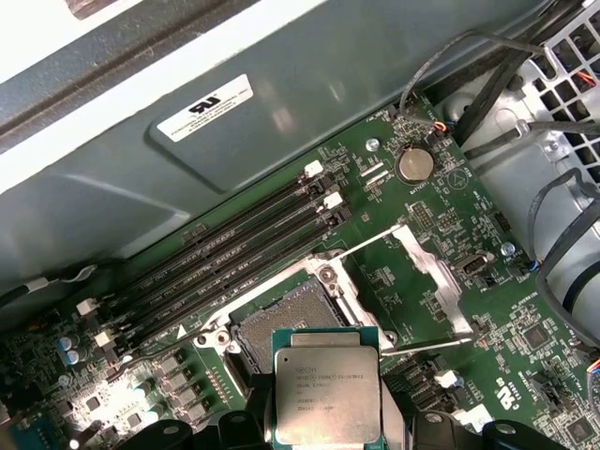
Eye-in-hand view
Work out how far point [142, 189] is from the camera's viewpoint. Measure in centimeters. I'd say 14.4 cm.
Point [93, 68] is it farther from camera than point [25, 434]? No.
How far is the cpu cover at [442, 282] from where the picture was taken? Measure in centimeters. Its depth is about 21.4 cm.
